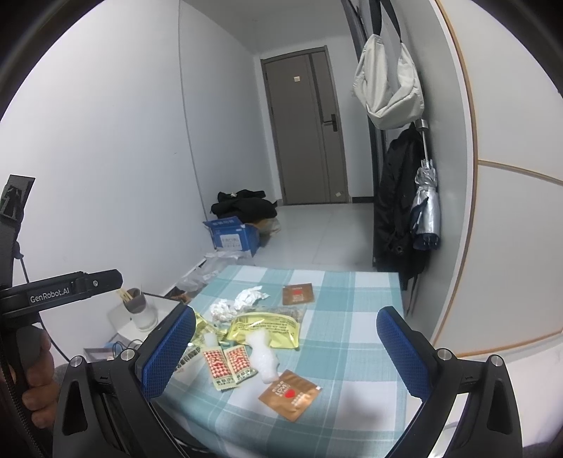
How far does the camera sit from the spot at pixel [304, 416]?
Answer: 0.7ft
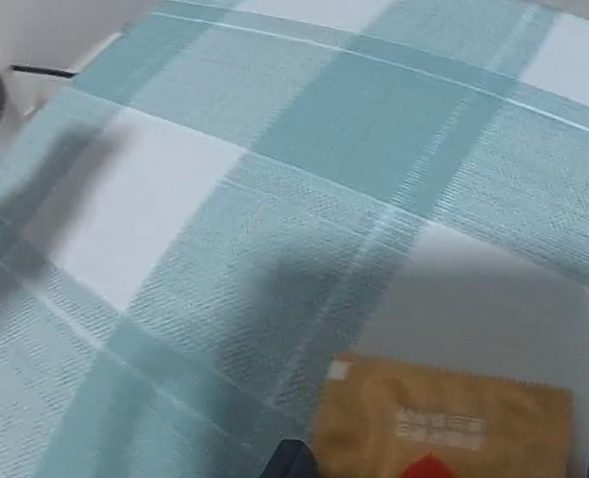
How far does the camera sit from the spot at pixel [329, 26]?
Answer: 0.7ft
